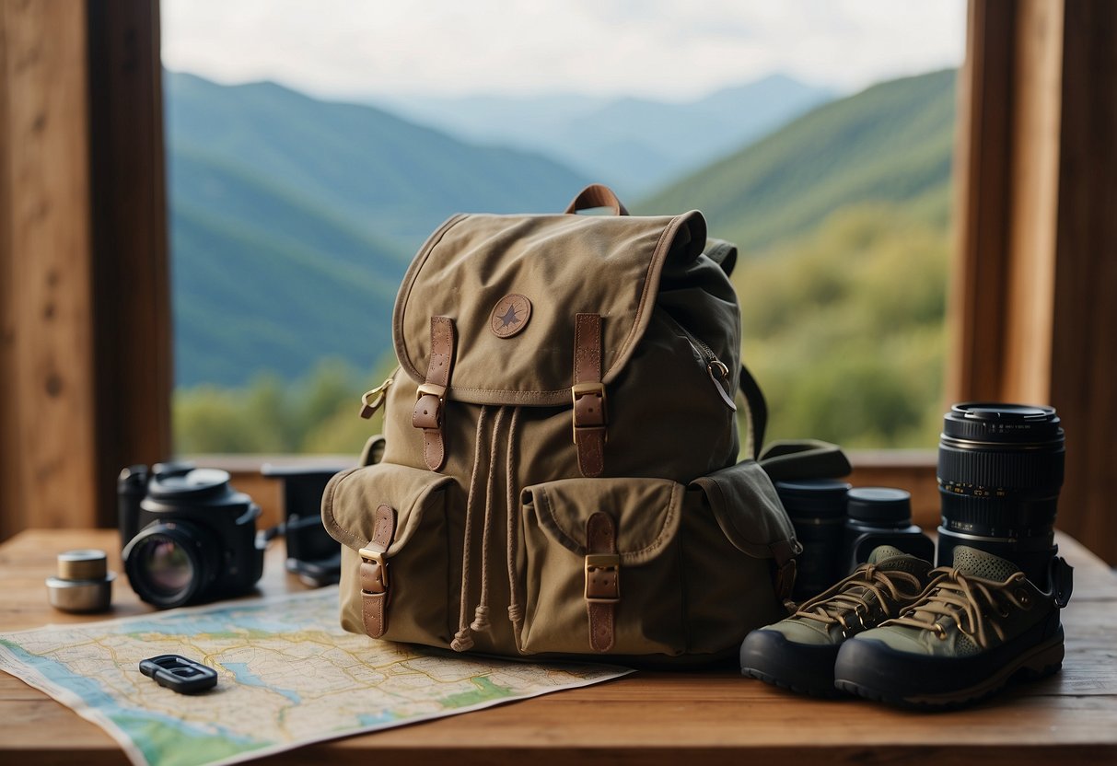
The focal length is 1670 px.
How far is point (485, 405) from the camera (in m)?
1.400
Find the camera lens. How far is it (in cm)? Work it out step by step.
Position in the image: (1000, 482)
Endpoints: (997, 404), (1005, 556)
Apparent size = √((1005 − 997)² + (556 − 404)²) = 152 px
Real size ≈ 12.6 cm
Depth = focal length × real size ÷ apparent size = 1670 × 12.6 ÷ 152 = 138.4 cm
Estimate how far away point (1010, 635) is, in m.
1.300
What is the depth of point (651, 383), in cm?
136.5
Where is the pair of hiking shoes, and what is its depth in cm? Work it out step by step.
Position in the image: (917, 631)
Endpoints: (740, 655), (1064, 604)
Apparent size = √((1064 − 740)² + (655 − 604)²) = 328 px
Real size ≈ 25.6 cm
Depth = focal length × real size ÷ apparent size = 1670 × 25.6 ÷ 328 = 130.3 cm
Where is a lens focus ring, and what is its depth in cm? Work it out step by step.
Position in the image: (1000, 470)
Endpoints: (938, 468), (1063, 472)
Apparent size = √((1063 − 938)² + (472 − 468)²) = 125 px
Real size ≈ 10.3 cm
Depth = focal length × real size ÷ apparent size = 1670 × 10.3 ÷ 125 = 137.6 cm
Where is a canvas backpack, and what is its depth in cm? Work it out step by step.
Position in the image: (563, 446)
Endpoints: (540, 655), (593, 185)
Apparent size = √((593 − 540)² + (655 − 185)²) = 473 px
Real size ≈ 39.1 cm
Depth = focal length × real size ÷ apparent size = 1670 × 39.1 ÷ 473 = 138.0 cm
